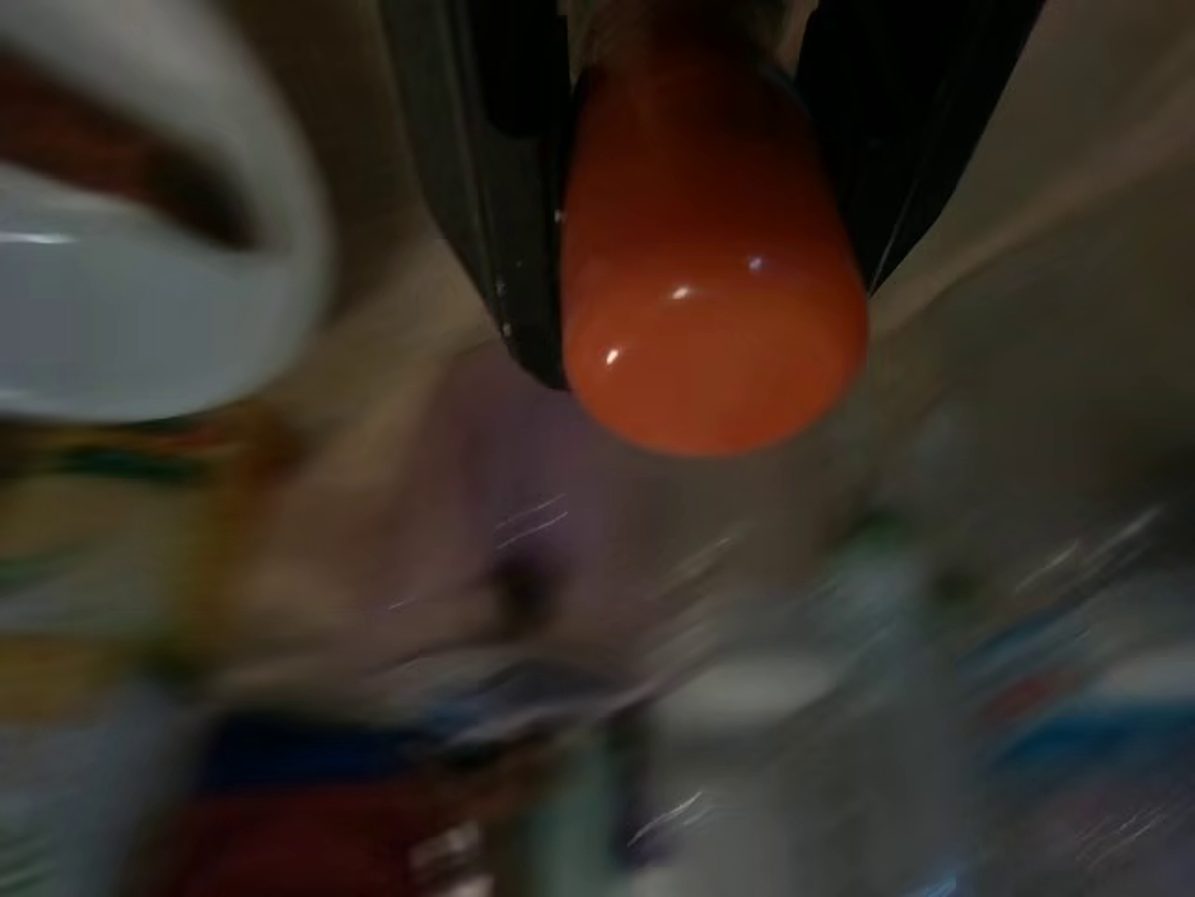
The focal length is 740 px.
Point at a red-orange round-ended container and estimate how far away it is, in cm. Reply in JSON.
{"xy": [716, 299], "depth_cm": 6.1}
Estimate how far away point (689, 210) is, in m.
0.063
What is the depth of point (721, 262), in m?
0.061
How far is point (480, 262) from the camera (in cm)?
7.3
